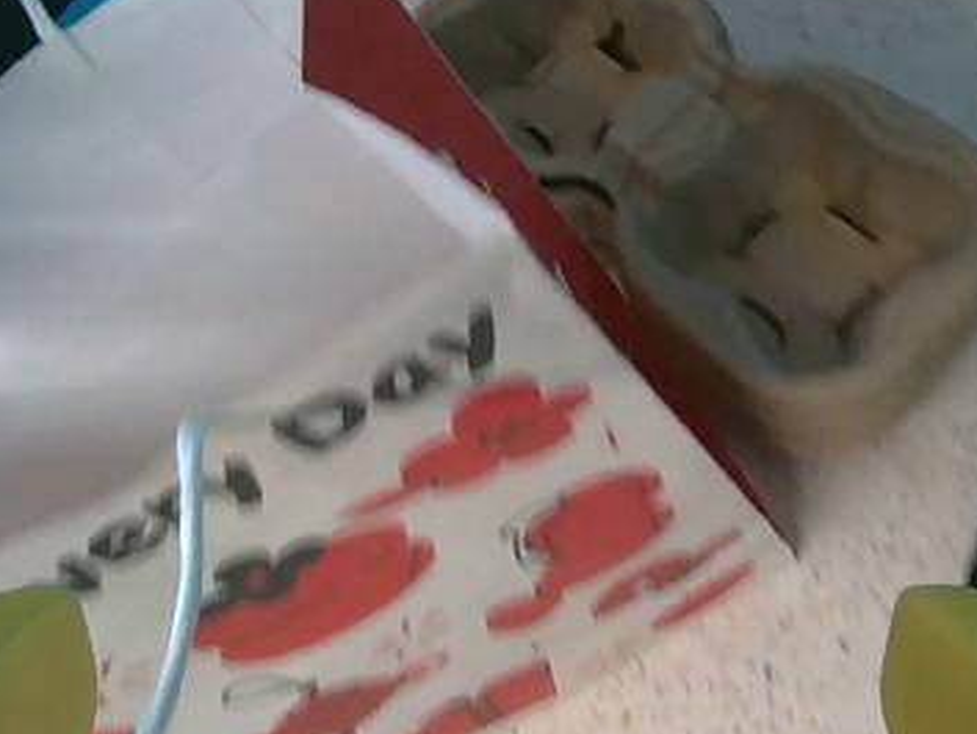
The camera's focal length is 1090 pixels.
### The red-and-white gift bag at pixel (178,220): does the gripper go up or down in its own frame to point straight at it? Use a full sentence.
In the tool frame, pointing straight at the red-and-white gift bag at pixel (178,220) requires the gripper to move down.

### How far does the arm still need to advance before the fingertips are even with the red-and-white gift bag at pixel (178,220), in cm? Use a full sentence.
Only counting the approach direction, the red-and-white gift bag at pixel (178,220) is forward of the fingertip plane by 17.3 cm.

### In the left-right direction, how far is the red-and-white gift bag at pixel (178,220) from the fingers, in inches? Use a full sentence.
Taken left-right from the claw, the red-and-white gift bag at pixel (178,220) is located 2.9 in to the left.

